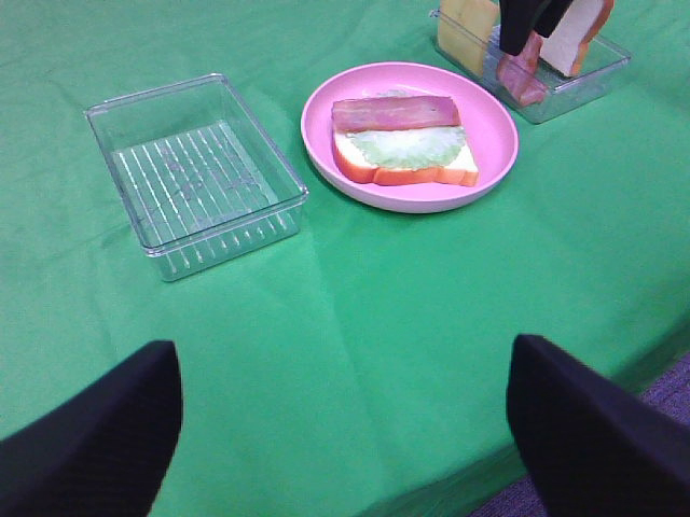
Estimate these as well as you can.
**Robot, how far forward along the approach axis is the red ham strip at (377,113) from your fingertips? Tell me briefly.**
43.6 cm forward.

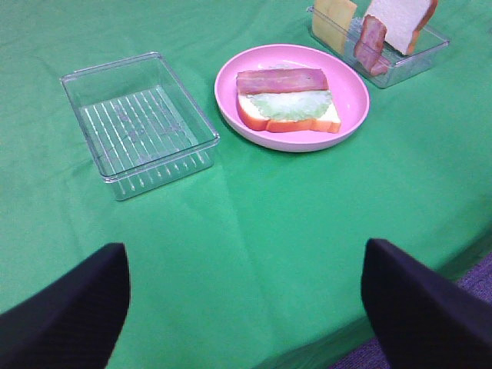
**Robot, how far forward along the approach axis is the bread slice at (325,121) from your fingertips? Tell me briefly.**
38.0 cm forward.

